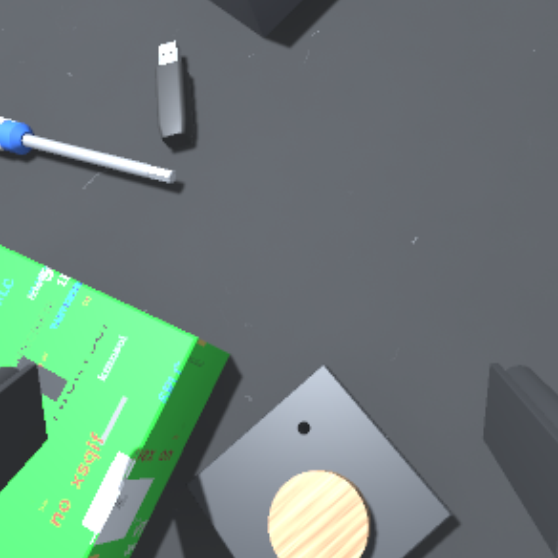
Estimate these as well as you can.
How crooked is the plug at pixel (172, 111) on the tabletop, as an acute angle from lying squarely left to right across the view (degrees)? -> 84
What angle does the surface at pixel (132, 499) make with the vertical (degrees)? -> 0
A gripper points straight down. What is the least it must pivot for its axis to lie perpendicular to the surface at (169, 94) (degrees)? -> 0
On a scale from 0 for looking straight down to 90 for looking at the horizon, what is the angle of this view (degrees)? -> 24
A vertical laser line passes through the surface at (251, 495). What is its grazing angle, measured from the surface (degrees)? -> 90
